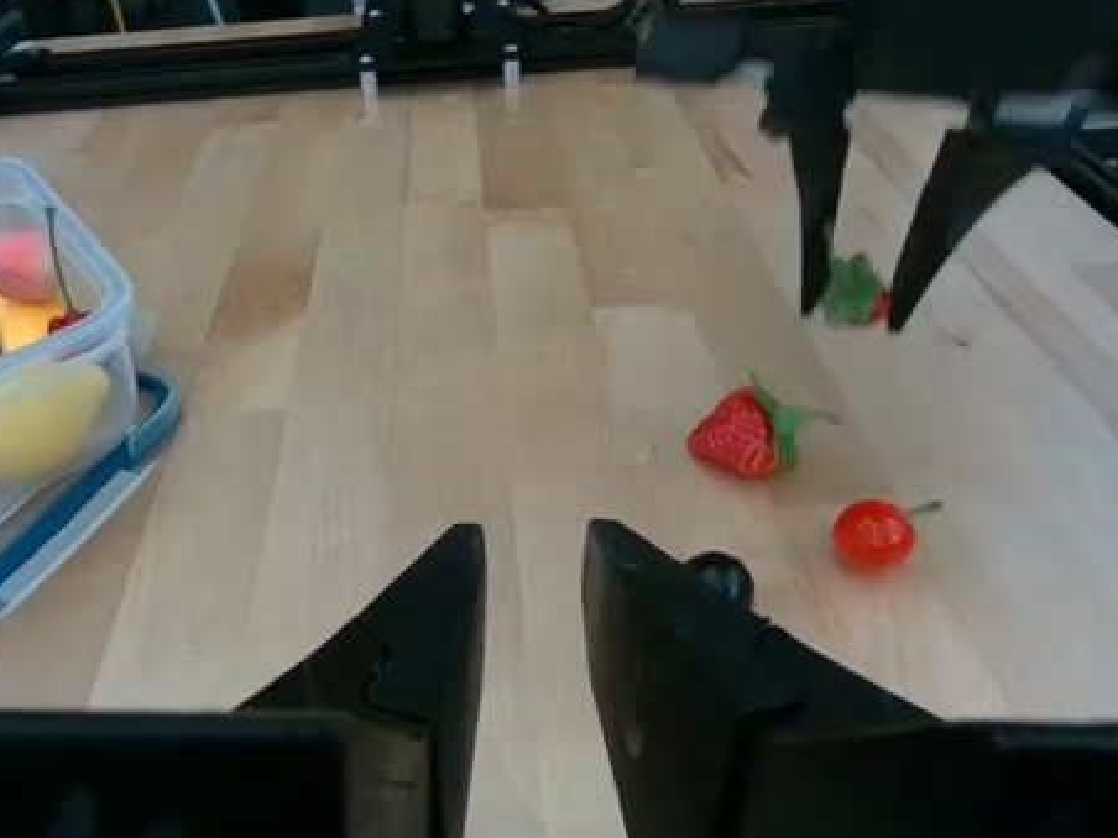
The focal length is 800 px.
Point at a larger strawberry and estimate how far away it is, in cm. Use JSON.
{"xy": [740, 441], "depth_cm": 29.0}
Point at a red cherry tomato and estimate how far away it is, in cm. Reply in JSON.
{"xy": [871, 530], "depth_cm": 25.8}
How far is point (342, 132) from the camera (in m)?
0.543
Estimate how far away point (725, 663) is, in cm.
6.8
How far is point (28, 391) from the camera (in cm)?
27.3
